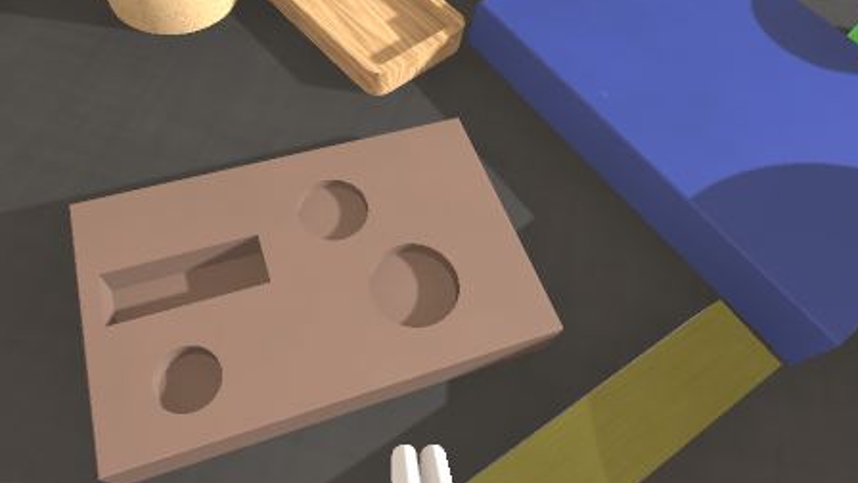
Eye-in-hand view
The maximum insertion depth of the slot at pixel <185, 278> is 0.012 metres.
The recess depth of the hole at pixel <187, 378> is 0.008 metres.
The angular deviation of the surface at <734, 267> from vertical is 0 degrees.
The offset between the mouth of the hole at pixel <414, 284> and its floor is 0.006 metres.
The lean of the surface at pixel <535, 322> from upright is 89 degrees.
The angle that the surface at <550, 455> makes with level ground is 0 degrees.
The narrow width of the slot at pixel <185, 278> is 0.017 metres.
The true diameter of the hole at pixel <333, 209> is 0.023 metres.
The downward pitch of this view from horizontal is 61 degrees.
